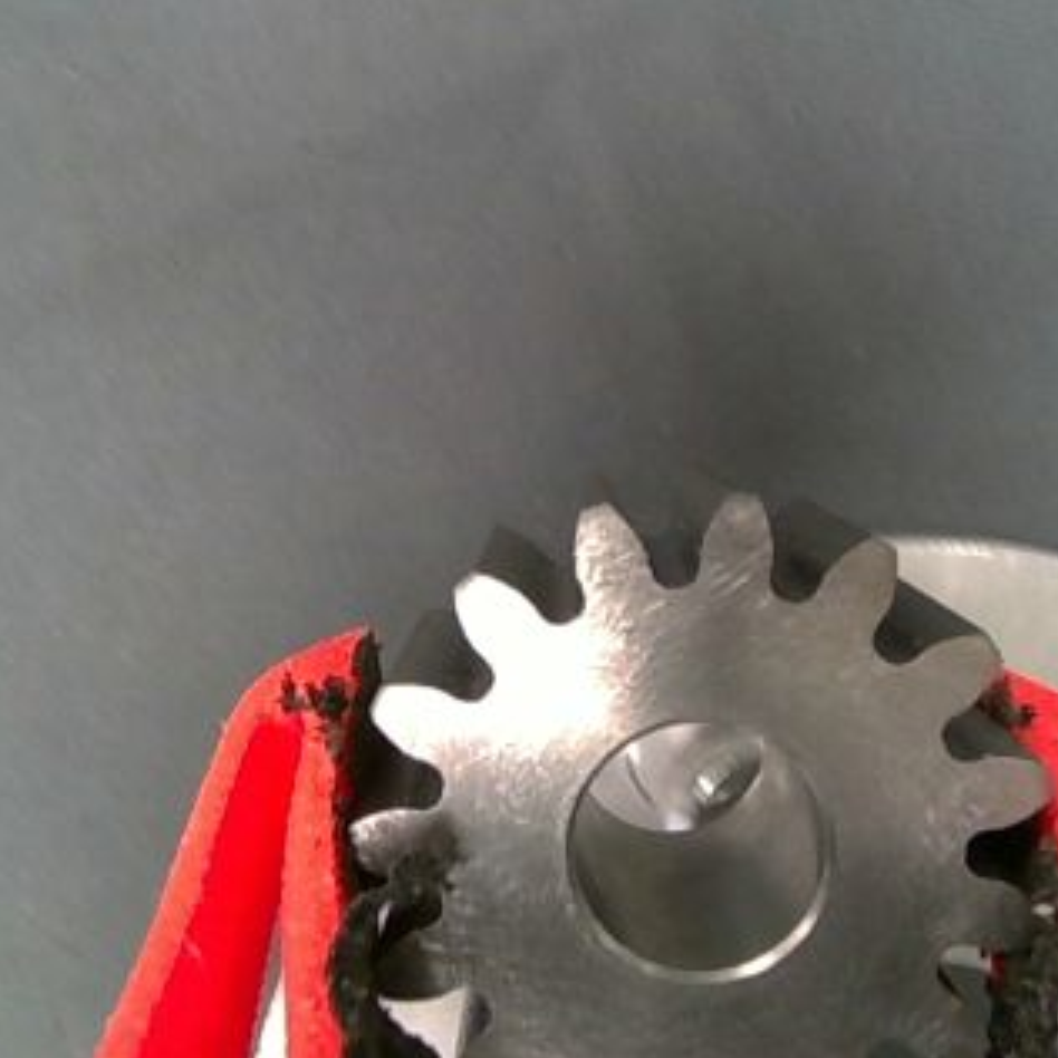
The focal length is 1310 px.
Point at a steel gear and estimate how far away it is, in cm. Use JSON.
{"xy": [718, 788], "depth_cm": 9.3}
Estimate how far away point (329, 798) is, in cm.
7.8
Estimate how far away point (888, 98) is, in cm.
14.4
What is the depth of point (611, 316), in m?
0.142
